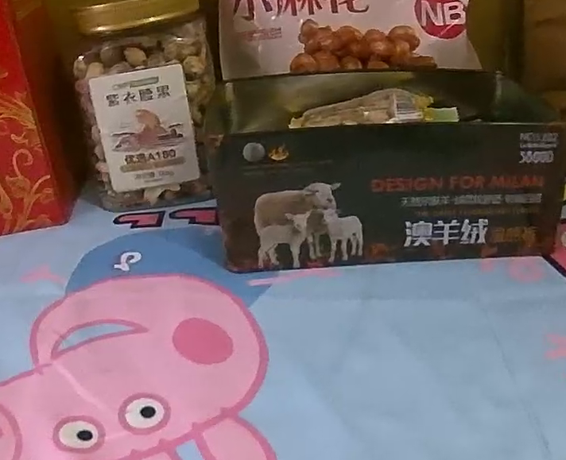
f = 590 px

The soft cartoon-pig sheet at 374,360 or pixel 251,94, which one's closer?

soft cartoon-pig sheet at 374,360

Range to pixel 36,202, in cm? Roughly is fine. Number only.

41

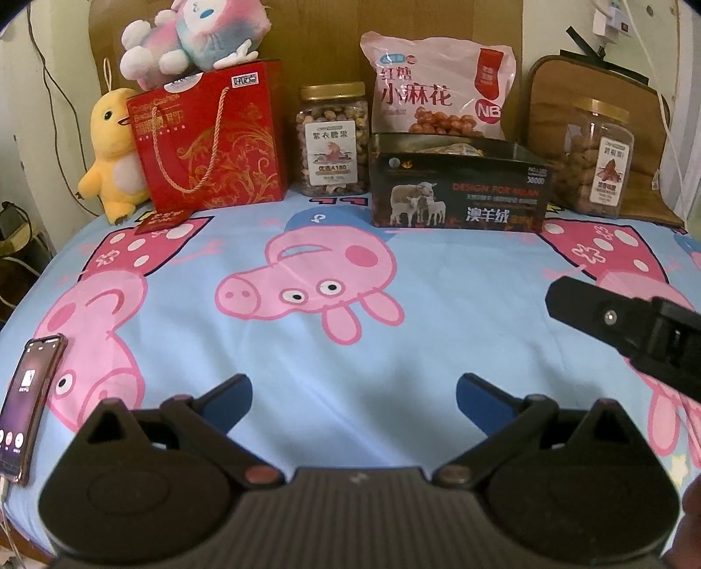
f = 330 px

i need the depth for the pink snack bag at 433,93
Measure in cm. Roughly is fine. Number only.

37

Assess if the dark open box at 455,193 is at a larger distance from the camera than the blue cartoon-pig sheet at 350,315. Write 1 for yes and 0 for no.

1

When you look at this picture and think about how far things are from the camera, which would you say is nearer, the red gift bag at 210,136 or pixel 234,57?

pixel 234,57

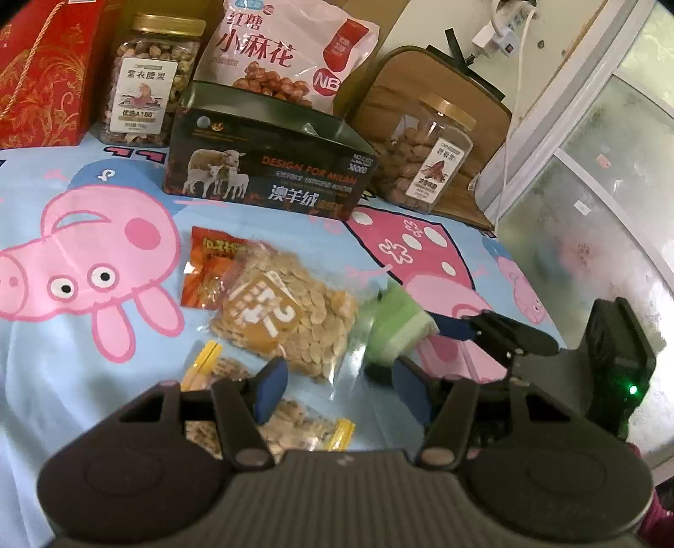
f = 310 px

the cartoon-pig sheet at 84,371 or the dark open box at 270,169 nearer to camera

cartoon-pig sheet

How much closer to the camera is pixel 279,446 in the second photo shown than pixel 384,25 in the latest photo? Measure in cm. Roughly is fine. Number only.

18

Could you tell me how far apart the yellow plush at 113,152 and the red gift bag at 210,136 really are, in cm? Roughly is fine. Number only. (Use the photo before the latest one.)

18

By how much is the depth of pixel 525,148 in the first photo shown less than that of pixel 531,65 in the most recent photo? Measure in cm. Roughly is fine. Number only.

15

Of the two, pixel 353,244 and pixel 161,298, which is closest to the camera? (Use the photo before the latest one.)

pixel 161,298

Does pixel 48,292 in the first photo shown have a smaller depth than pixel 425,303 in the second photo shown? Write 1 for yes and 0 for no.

0

